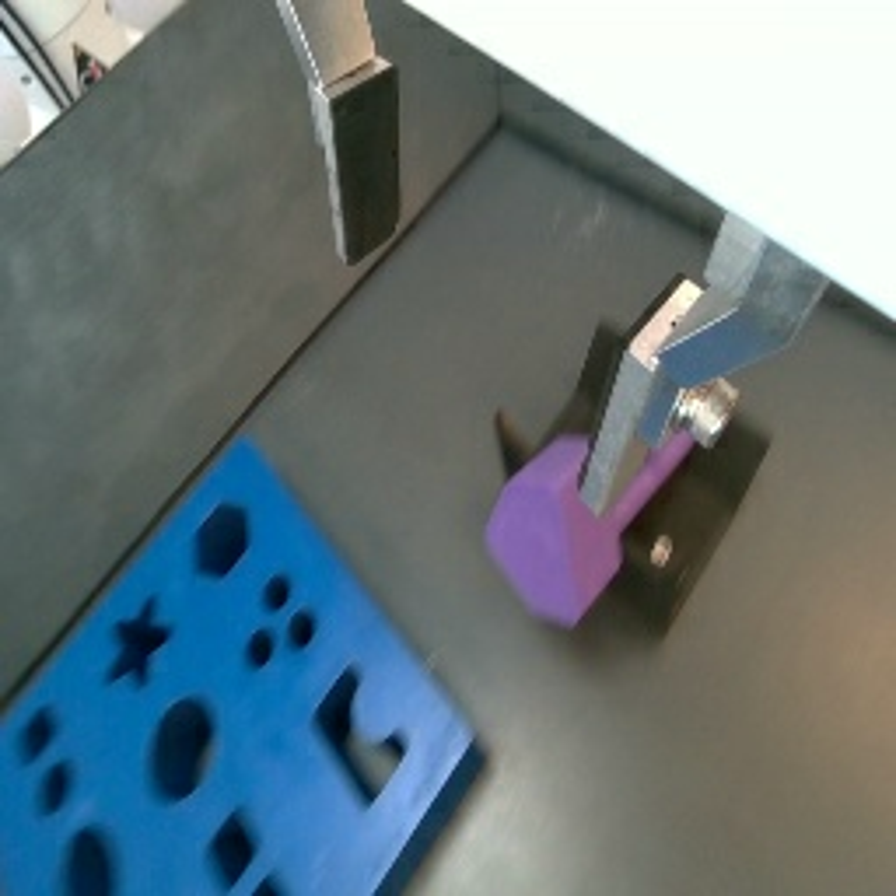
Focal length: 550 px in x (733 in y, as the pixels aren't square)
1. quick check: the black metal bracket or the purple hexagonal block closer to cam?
the purple hexagonal block
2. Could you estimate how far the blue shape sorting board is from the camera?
31.3 cm
